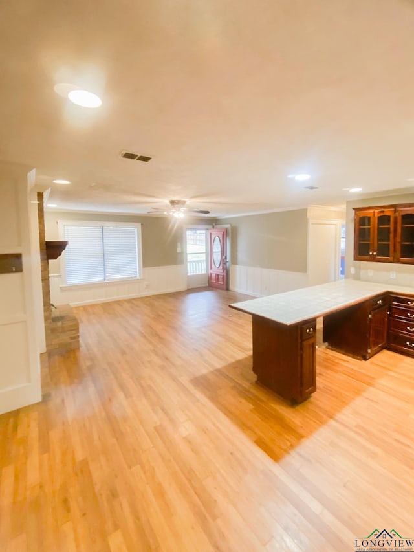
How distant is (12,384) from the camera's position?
2.54m

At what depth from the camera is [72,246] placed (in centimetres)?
620

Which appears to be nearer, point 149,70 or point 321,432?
point 149,70

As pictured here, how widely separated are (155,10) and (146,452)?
8.31 feet

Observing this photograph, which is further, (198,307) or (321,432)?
(198,307)

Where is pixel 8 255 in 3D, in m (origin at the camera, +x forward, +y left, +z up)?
(2.40, 1.87, 0.19)

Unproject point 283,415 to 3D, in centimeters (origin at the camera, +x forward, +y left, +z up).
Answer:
(239, -72, -131)

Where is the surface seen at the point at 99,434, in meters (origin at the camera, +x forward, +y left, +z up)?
(2.20, 0.92, -1.37)

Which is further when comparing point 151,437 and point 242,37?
point 151,437

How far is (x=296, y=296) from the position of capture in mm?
3312

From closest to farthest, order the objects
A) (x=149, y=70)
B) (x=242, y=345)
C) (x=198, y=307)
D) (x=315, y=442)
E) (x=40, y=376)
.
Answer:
(x=149, y=70)
(x=315, y=442)
(x=40, y=376)
(x=242, y=345)
(x=198, y=307)

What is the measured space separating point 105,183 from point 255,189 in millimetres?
2026

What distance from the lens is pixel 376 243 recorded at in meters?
3.99

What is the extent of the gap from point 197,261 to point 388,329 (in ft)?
19.7

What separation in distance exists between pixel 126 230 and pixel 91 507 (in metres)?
6.21

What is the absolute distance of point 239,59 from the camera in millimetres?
997

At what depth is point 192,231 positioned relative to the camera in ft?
27.9

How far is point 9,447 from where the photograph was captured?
208 centimetres

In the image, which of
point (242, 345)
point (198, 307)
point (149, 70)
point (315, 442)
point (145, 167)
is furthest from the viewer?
point (198, 307)

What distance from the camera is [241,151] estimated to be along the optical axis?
2.07 meters

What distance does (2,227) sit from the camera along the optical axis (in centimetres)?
236

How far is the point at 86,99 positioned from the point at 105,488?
235 cm

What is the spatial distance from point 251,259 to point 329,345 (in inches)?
151
